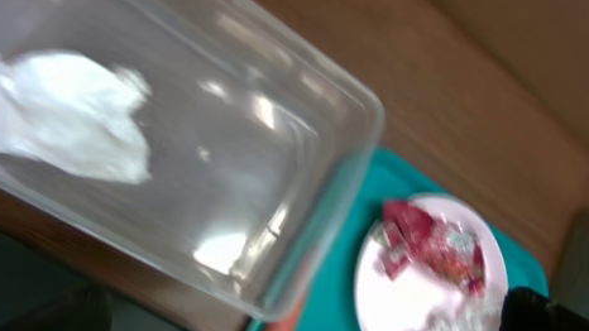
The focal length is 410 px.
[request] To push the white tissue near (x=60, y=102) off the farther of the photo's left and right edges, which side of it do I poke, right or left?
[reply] left
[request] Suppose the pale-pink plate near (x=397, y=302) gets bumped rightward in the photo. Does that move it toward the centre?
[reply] no
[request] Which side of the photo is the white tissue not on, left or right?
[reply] right
